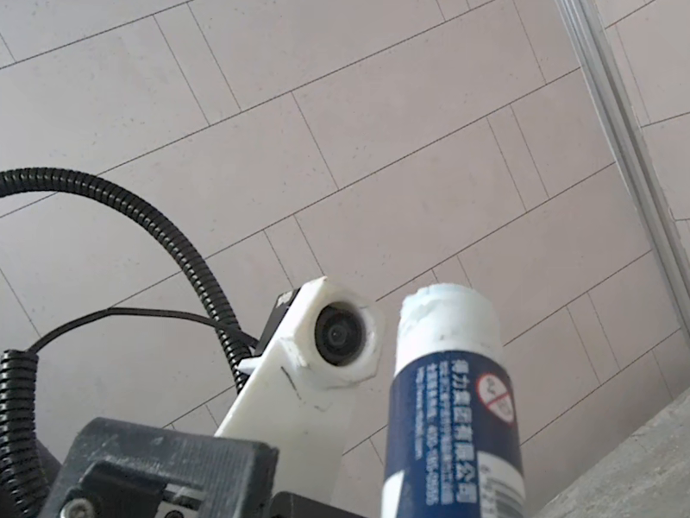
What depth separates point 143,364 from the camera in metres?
0.684

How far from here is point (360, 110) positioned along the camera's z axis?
2.352ft

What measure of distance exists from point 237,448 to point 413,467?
0.038 m

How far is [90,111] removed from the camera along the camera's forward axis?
0.679 meters

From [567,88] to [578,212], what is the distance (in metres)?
0.161

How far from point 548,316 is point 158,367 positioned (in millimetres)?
477

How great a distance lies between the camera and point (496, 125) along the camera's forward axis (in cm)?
74.1

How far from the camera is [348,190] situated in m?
0.715

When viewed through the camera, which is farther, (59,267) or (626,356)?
(626,356)

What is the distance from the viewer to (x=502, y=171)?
74.2 centimetres

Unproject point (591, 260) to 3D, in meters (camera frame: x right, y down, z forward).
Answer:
(0.346, 0.004, 0.759)

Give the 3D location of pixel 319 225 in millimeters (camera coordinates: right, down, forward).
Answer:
(-23, -35, 710)

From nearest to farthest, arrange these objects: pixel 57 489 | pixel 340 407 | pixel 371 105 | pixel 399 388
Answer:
pixel 399 388 < pixel 57 489 < pixel 340 407 < pixel 371 105

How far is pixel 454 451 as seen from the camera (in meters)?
0.093

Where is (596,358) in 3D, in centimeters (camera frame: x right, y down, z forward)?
(35.5, 13.3, 76.1)

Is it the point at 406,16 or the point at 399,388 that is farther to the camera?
the point at 406,16

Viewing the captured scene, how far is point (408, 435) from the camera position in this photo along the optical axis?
0.100m

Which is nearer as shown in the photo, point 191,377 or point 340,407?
point 340,407

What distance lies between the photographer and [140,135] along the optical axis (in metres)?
0.685

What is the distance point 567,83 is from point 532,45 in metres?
0.069

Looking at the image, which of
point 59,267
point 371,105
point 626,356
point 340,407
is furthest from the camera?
point 626,356

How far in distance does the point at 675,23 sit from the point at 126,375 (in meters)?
0.714

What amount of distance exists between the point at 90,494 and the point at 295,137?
58.2 centimetres
